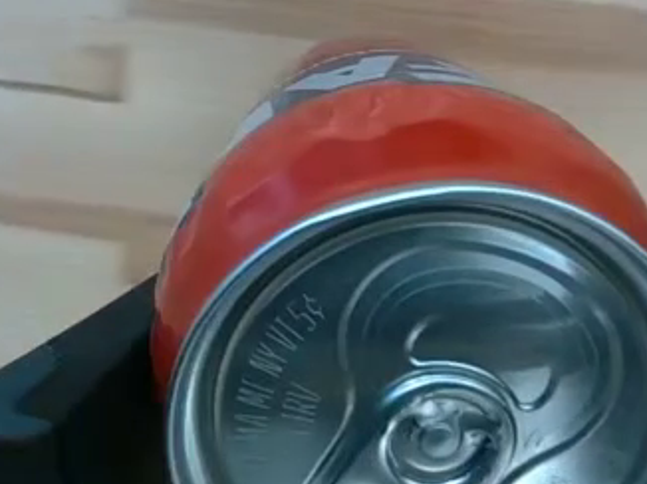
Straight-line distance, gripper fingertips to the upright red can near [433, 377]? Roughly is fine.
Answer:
4 centimeters
